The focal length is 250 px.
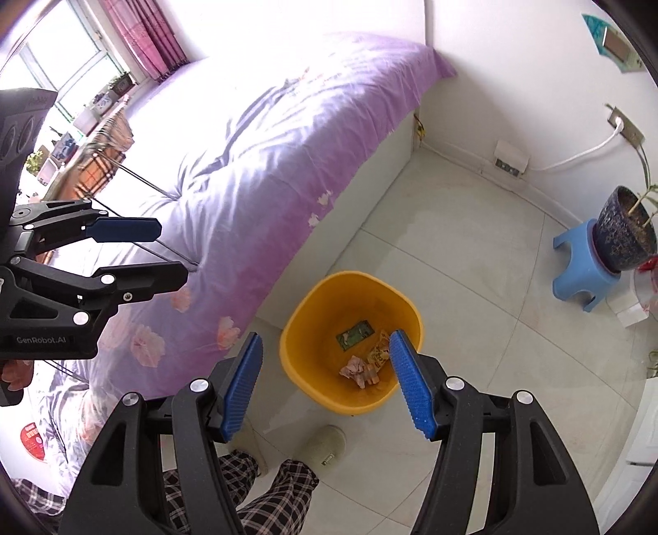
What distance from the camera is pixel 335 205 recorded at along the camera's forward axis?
66.1 centimetres

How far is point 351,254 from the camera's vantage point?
0.86 meters

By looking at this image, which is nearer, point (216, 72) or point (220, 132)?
point (220, 132)

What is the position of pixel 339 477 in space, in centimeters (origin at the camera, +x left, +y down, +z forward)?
(-3.5, 62.8, 58.2)

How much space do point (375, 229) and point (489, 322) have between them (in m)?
0.51

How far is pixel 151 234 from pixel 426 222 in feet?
2.84

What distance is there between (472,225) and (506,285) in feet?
0.83

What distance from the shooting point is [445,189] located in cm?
89.6

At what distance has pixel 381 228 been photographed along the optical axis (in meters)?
0.88

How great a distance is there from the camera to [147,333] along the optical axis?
0.34 meters

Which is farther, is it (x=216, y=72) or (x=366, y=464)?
(x=216, y=72)

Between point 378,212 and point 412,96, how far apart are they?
17.48 inches

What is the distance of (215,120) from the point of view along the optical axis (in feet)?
1.97

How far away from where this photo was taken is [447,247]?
0.81 m

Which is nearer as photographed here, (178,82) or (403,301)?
(403,301)

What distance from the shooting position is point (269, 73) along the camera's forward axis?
0.67m

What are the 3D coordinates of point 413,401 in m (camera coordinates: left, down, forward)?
(-0.032, 0.049, 0.083)
